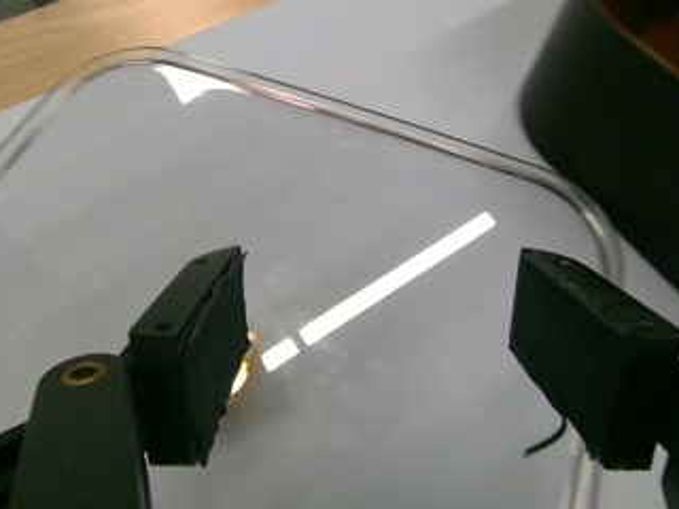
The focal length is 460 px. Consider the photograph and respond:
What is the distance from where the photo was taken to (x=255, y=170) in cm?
22.1

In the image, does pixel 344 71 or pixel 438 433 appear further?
pixel 344 71

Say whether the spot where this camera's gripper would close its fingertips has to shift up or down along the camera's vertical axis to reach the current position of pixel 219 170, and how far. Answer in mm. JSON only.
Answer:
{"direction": "up", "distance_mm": 48}

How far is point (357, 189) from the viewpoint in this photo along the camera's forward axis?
0.714ft

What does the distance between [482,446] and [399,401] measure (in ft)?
0.11

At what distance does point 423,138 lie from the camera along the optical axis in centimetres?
23.0

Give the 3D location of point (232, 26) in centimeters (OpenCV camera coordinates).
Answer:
(-6.1, -12.9, 26.0)

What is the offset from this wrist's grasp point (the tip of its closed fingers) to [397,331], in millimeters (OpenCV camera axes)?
(14, 24, 76)

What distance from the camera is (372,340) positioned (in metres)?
0.19

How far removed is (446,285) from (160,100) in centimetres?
17.1

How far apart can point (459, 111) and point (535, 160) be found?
4.6 cm

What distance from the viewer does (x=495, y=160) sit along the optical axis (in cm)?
22.6

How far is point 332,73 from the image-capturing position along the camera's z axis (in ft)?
0.81

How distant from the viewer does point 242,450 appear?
170mm

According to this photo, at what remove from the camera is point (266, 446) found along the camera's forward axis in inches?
6.71

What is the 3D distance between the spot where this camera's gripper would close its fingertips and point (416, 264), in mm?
92

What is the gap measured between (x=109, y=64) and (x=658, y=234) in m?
0.28

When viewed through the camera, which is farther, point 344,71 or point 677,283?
point 344,71

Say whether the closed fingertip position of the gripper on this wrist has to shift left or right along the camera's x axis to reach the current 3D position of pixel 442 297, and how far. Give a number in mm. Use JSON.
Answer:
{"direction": "right", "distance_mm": 34}

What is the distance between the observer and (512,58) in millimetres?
255

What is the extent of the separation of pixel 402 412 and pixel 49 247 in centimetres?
16.6

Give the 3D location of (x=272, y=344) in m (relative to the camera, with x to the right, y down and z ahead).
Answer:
(-0.027, 0.036, 0.186)

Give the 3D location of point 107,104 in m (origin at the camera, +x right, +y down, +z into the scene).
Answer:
(-0.119, -0.077, 0.235)

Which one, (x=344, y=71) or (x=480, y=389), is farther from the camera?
(x=344, y=71)

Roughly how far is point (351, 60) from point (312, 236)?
109mm
